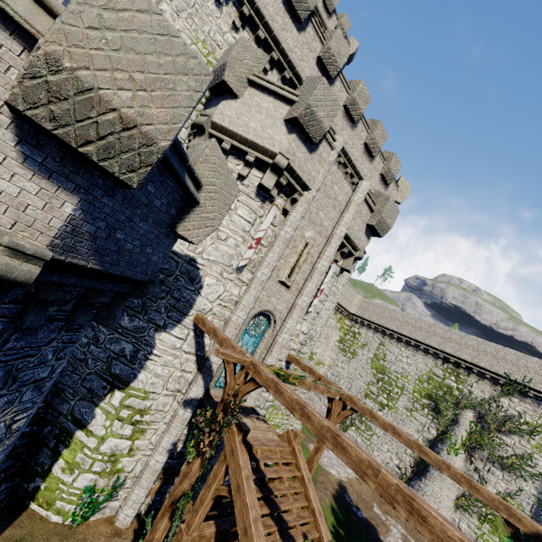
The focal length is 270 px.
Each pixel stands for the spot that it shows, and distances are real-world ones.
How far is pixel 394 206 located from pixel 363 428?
26344 mm

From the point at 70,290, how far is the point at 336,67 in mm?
16723

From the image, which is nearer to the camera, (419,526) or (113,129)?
(113,129)

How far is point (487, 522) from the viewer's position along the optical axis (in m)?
21.6

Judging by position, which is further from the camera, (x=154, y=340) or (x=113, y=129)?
(x=154, y=340)

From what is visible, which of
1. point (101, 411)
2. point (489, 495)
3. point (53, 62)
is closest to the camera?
point (53, 62)

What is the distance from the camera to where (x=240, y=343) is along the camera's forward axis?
1182cm

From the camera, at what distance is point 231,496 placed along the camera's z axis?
751cm

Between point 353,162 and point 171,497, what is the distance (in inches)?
736

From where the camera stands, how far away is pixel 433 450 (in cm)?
2528

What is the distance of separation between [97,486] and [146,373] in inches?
159

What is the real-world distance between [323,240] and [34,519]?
14.5 meters

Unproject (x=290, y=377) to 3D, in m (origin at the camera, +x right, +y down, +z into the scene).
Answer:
(0.54, 3.01, 7.68)

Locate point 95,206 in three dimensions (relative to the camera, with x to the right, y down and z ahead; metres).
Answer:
(-2.47, -0.91, 3.81)

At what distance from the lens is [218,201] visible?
654 cm

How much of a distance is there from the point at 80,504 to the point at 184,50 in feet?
40.9

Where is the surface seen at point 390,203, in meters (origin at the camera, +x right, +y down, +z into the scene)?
(6.30, -3.54, 14.24)

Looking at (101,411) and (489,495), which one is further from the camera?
(101,411)

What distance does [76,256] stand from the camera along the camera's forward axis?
156 inches

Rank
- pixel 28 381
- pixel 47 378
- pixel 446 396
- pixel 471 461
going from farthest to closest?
pixel 446 396, pixel 471 461, pixel 47 378, pixel 28 381

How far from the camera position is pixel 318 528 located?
27.4 feet

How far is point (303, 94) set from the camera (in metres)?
10.2

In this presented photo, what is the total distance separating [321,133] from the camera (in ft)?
34.3
